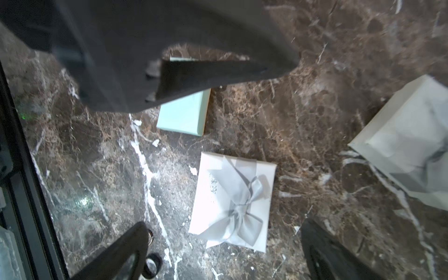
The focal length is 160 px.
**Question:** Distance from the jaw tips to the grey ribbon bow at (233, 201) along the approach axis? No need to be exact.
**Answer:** 4 cm

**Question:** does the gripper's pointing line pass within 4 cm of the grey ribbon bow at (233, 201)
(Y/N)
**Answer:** Y

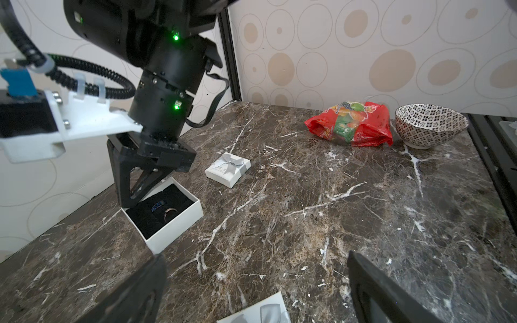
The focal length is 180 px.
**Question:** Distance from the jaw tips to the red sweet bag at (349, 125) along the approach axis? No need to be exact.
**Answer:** 35 cm

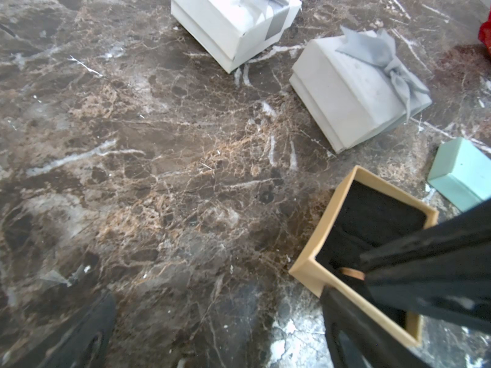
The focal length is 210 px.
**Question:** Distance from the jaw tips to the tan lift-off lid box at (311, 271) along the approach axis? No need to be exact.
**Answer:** 1 cm

